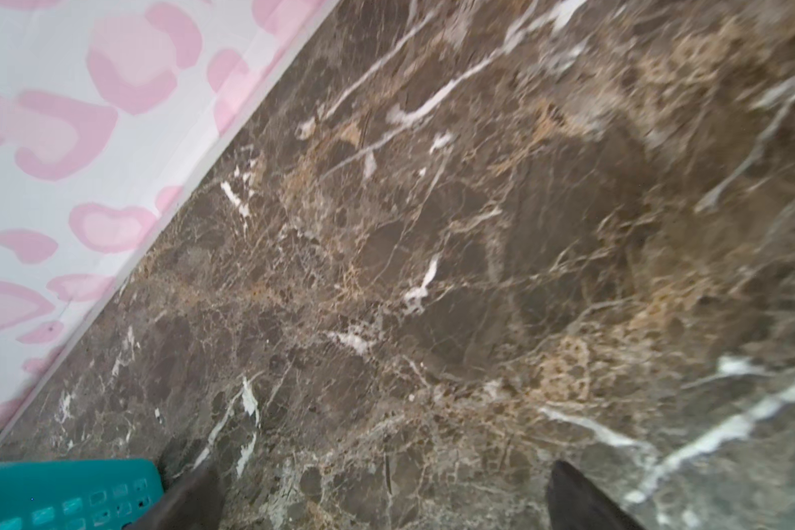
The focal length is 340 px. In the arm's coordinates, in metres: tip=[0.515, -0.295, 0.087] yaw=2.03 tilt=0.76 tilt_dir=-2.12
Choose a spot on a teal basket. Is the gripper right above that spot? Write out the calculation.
Teal basket: at (15, 508)
Going straight down, the gripper lands at: (449, 427)
Offset right in the picture: about -0.194 m
Offset up in the picture: about -0.038 m
Picture right, in the arm's axes = (cos(yaw), sin(yaw)) = (cos(2.03), sin(2.03)) = (-0.443, 0.896)
Picture up, in the arm's axes = (-sin(yaw), cos(yaw)) = (-0.896, -0.443)
Move = offset right * picture right + offset up * picture up = -0.194 * (-0.443, 0.896) + (-0.038) * (-0.896, -0.443) = (0.120, -0.157) m
Goal = tip + move = (0.515, -0.295) + (0.120, -0.157) = (0.635, -0.452) m
Length of the move = sqrt(0.120^2 + (-0.157)^2) = 0.198 m
Lined up (within 0.02 m)? 0.198 >= 0.02, so no
